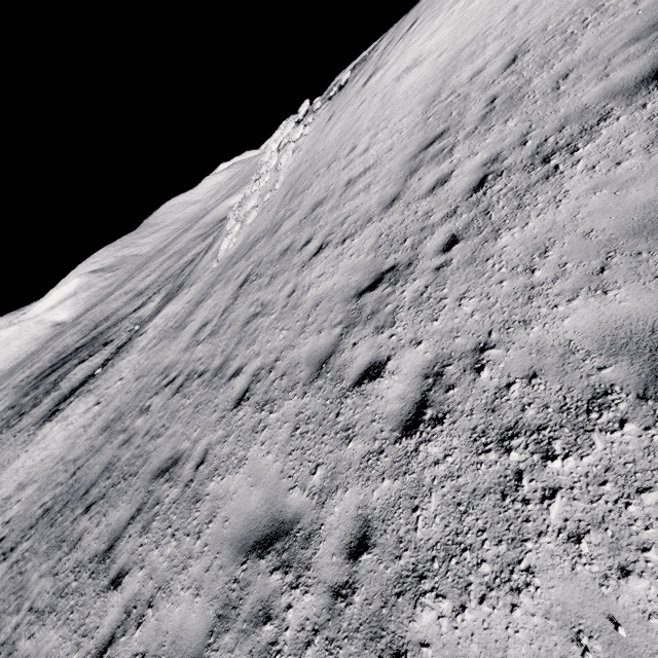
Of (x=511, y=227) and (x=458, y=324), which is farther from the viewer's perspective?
(x=511, y=227)

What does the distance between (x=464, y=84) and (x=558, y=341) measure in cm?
820

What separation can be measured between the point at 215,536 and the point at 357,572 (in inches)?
104

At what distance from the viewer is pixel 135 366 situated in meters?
16.5

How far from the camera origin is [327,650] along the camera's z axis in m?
2.86

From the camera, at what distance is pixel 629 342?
8.86 feet

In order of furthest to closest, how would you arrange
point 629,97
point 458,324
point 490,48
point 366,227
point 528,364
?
point 490,48 > point 366,227 > point 629,97 > point 458,324 > point 528,364

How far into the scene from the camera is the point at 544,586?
7.22 feet

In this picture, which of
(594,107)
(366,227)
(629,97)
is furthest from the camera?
(366,227)

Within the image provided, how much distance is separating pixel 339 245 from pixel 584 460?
6.31 meters

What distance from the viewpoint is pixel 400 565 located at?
287cm

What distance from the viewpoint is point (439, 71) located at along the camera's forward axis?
959 centimetres

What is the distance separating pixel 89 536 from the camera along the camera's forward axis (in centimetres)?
770

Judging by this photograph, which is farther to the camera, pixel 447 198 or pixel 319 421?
pixel 447 198

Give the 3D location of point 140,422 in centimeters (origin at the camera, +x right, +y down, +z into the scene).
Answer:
(-595, 294, 1038)

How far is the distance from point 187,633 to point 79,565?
5.01m

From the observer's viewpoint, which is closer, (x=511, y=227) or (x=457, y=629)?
(x=457, y=629)

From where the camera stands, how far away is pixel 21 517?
12883 millimetres

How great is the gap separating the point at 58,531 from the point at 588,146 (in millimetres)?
14574

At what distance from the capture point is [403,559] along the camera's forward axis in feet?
9.45

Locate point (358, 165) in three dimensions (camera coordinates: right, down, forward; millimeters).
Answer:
(898, -5023, 10078)

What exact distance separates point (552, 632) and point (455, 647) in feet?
2.17

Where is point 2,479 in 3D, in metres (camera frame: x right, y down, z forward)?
(-18.90, 8.72, 19.05)
